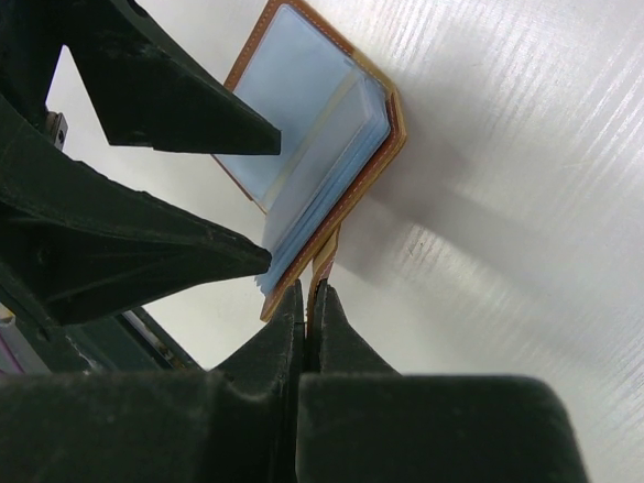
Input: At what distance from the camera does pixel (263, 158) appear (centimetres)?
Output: Roughly 24.4 centimetres from the viewpoint.
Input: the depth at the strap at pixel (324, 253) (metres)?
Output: The strap at pixel (324, 253) sits about 0.169 metres away.
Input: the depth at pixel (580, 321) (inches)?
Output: Its depth is about 6.9 inches.
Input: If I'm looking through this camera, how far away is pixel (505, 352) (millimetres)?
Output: Close to 195 millimetres.
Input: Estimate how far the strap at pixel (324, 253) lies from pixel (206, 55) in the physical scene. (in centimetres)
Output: Just about 16.7 centimetres.
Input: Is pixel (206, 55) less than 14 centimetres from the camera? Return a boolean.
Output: false
